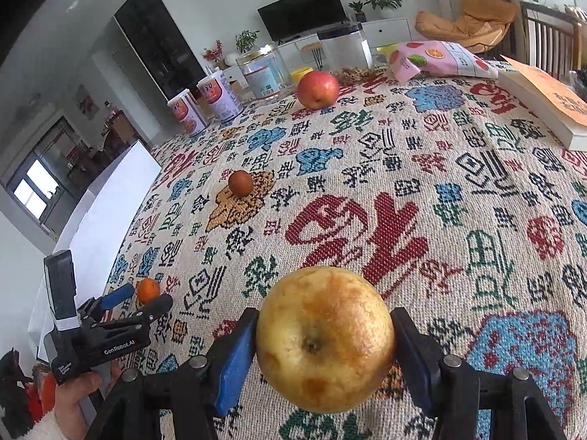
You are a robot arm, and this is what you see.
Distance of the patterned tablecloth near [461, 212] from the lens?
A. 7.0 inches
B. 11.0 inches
A
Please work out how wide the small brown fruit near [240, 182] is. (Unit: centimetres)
2.9 centimetres
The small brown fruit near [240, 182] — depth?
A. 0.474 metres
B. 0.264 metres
B
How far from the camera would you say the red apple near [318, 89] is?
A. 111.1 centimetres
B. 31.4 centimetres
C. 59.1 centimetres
B
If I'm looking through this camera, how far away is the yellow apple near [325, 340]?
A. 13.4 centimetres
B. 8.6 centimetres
B
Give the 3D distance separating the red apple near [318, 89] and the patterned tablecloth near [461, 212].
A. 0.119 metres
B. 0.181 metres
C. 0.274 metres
C
